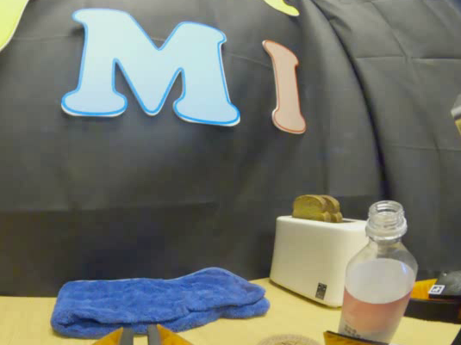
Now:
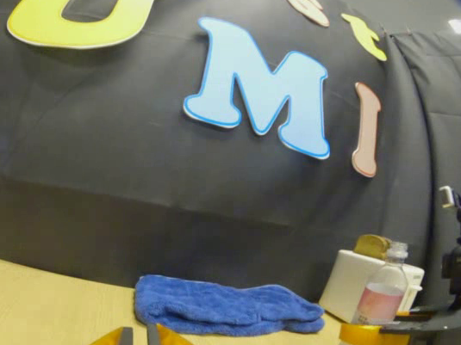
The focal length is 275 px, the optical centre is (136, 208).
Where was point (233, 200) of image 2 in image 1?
[138, 190]
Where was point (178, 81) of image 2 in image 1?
[58, 81]
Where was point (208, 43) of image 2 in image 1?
[84, 35]
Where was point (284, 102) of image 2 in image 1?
[176, 76]
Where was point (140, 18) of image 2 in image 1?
[9, 28]
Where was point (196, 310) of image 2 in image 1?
[107, 312]
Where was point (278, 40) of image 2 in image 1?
[166, 15]
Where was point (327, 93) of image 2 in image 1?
[229, 57]
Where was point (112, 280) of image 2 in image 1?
[37, 292]
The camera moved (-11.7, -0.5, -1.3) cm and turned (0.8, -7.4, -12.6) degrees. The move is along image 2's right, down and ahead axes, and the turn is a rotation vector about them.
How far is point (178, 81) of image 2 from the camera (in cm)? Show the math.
Match in image 1: (58, 81)
Lens distortion: too large to triangulate
Estimated depth ≈ 49.6 cm
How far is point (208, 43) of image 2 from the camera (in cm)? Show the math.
Match in image 1: (84, 35)
Lens distortion: too large to triangulate
Estimated depth ≈ 50.0 cm
